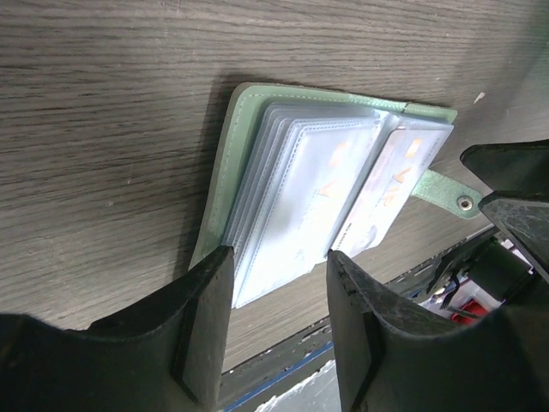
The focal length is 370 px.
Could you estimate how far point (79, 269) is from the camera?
0.415 feet

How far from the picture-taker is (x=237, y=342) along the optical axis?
235 mm

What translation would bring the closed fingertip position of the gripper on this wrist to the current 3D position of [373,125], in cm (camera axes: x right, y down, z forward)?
(4.0, -5.3, 0.6)

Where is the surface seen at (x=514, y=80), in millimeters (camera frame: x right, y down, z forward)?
(163, -86, 246)

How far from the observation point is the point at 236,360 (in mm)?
253

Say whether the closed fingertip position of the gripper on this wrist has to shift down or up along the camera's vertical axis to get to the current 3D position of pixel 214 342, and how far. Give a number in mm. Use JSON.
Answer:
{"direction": "down", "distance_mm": 20}

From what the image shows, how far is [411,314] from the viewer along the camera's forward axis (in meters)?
0.077

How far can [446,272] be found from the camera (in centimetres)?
44.9

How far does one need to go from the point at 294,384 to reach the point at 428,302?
0.239 meters

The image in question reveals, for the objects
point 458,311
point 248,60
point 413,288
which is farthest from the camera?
point 458,311

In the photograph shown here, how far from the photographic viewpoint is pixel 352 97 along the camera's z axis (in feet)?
0.507

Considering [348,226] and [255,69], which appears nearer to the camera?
[255,69]

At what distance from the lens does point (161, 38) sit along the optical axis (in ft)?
0.317

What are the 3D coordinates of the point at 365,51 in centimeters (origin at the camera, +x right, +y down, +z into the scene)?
(3.6, -6.1, 14.4)

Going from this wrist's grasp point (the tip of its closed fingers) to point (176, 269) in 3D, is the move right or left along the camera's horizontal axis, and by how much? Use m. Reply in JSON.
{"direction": "left", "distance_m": 0.043}

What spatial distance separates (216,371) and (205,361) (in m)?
0.017

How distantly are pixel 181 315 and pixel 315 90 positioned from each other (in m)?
0.096

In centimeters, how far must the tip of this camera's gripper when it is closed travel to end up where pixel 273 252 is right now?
1.7

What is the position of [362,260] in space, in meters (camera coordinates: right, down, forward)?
(0.067, 0.042, 0.281)

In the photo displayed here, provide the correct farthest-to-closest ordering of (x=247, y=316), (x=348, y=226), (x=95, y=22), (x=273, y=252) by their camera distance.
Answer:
(x=247, y=316), (x=348, y=226), (x=273, y=252), (x=95, y=22)

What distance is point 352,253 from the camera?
0.751 feet

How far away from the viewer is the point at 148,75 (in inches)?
3.96

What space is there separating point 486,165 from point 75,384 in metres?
0.263

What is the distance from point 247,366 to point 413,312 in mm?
219

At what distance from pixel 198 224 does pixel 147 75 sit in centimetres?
6.4

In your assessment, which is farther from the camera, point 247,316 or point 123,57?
point 247,316
